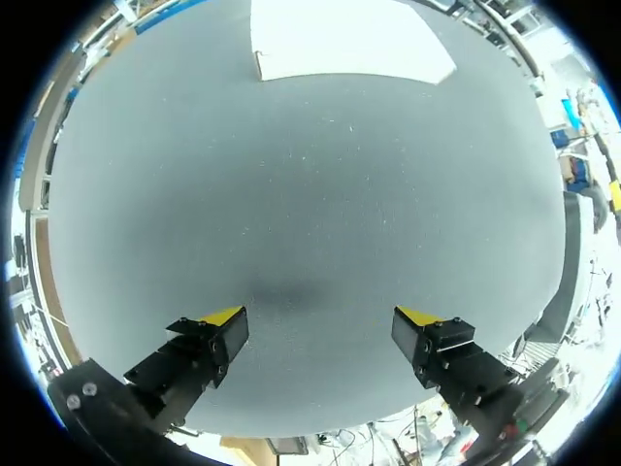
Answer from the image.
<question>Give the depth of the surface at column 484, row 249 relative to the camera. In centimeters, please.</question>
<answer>18.3 cm.</answer>
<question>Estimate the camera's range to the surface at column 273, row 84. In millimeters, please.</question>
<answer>147 mm.</answer>
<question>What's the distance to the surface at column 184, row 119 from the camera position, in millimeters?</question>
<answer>140 mm.</answer>
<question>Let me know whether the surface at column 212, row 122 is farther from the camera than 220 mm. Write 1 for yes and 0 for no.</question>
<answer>0</answer>
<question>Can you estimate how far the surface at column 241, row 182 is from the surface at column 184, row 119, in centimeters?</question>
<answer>9.7 cm.</answer>
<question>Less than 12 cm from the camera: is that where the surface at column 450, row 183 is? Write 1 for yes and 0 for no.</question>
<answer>0</answer>
